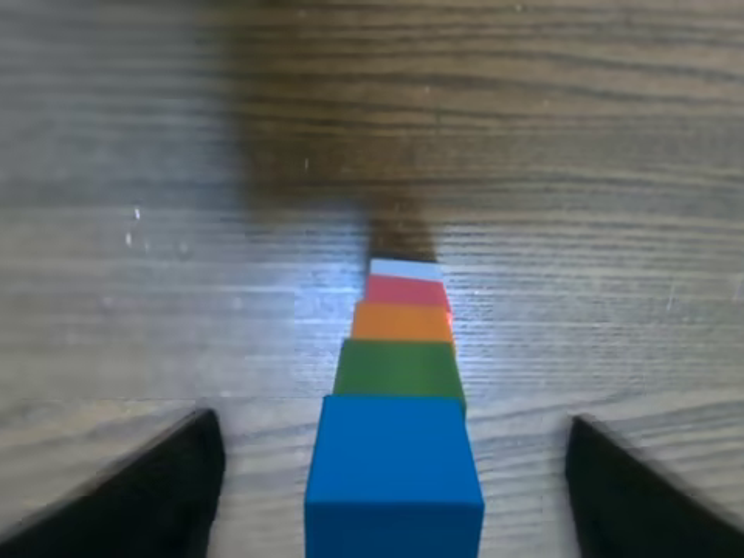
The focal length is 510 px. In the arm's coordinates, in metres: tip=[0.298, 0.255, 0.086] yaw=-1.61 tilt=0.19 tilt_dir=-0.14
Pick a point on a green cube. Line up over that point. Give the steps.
Green cube: pixel (385, 366)
Spot straight below the gripper: (392, 439)
Error right in the picture ≈ -0.002 m
Error up in the picture ≈ 0.008 m
Picture right, in the arm's axes = (cos(yaw), sin(yaw)) = (cos(-1.61), sin(-1.61)) = (-0.039, -0.999)
Picture up, in the arm's axes = (-sin(yaw), cos(yaw)) = (0.999, -0.039)
Move = error right × picture right + error up × picture up = -0.002 × (-0.039, -0.999) + 0.008 × (0.999, -0.039) = (0.008, 0.002) m
Target = tip + move = (0.298, 0.255) + (0.008, 0.002) = (0.306, 0.257) m
Distance to move = √(0.008² + 0.002²) = 0.008 m
Lined up already (within 0.02 m)? 0.008 < 0.02, so yes
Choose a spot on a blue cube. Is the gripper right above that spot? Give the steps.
Blue cube: pixel (391, 498)
Spot straight below the gripper: (392, 439)
Error right in the picture ≈ 0.000 m
Error up in the picture ≈ 0.007 m, after correcting for the viewing angle (in raw pixels, the point is below the landing spot)
Picture right, in the arm's axes = (cos(yaw), sin(yaw)) = (cos(-1.61), sin(-1.61)) = (-0.039, -0.999)
Picture up, in the arm's axes = (-sin(yaw), cos(yaw)) = (0.999, -0.039)
Move = error right × picture right + error up × picture up = 0.000 × (-0.039, -0.999) + 0.007 × (0.999, -0.039) = (0.007, 0.000) m
Target = tip + move = (0.298, 0.255) + (0.007, 0.000) = (0.305, 0.255) m
Distance to move = √(0.007² + 0.000²) = 0.007 m
Lined up (within 0.02 m)? 0.007 < 0.02, so yes
